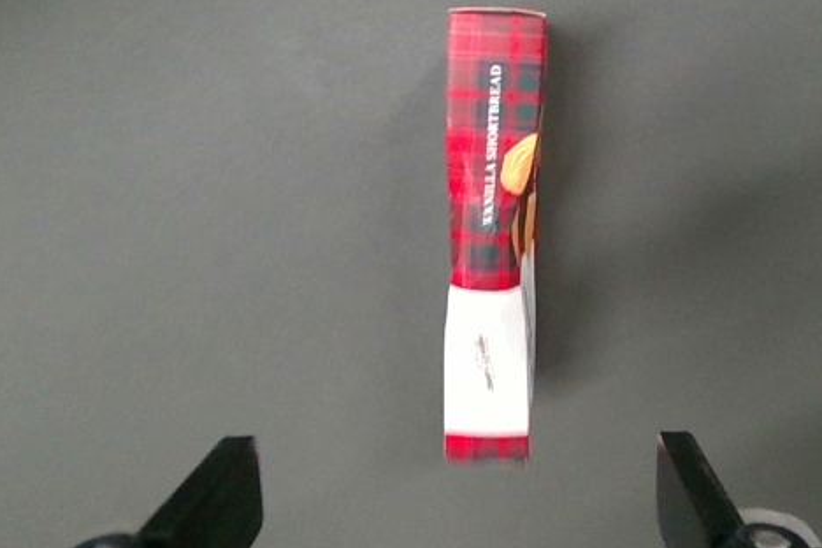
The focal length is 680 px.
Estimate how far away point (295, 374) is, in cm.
42.6
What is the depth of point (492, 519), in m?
0.444
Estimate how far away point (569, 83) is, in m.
0.380
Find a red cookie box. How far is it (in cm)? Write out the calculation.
Location: (496, 229)
Endpoints: (490, 457), (497, 10)
Apparent size = √((497 − 490)² + (457 − 10)²) = 447 px
True size ≈ 20.3 cm
Distance from the camera = focal length × true size ÷ apparent size = 680 × 20.3 ÷ 447 = 30.9 cm
